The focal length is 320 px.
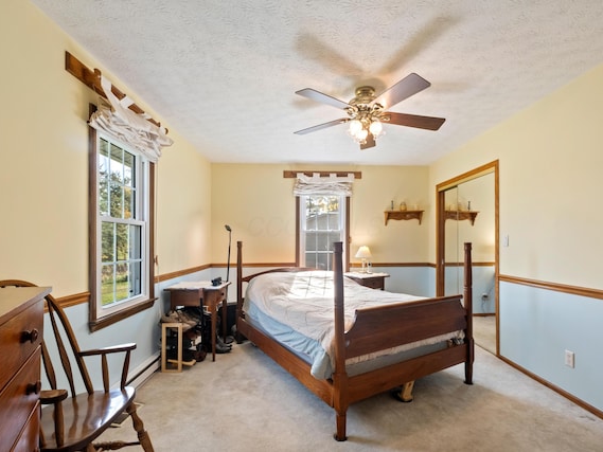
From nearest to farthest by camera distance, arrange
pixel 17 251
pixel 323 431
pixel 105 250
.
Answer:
pixel 17 251, pixel 323 431, pixel 105 250

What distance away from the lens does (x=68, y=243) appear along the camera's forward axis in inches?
78.8

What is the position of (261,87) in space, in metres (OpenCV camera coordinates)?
(-0.31, -1.07, 2.49)

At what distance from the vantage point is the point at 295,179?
485cm

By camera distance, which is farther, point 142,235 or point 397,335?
point 142,235

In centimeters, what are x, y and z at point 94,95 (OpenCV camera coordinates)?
(-139, -88, 223)

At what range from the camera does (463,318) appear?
261cm

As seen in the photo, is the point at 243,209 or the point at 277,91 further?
the point at 243,209

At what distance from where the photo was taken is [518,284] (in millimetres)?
2938

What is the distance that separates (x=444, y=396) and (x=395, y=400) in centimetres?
40

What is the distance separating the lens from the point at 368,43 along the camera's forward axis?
193 centimetres

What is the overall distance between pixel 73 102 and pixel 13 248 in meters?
0.96

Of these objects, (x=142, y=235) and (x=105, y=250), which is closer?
(x=105, y=250)

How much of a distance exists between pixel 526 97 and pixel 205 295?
3.40 m

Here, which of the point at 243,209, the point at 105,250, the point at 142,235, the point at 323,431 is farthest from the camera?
the point at 243,209

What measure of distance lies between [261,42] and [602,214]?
2570 millimetres

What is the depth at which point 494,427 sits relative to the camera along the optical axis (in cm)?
205

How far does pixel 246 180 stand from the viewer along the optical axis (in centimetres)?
482

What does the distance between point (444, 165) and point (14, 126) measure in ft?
14.5

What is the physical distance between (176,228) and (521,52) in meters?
3.38

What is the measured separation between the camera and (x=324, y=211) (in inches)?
194

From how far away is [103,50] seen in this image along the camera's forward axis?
210cm

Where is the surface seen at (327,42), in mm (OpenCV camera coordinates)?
(162, -1107, 1930)
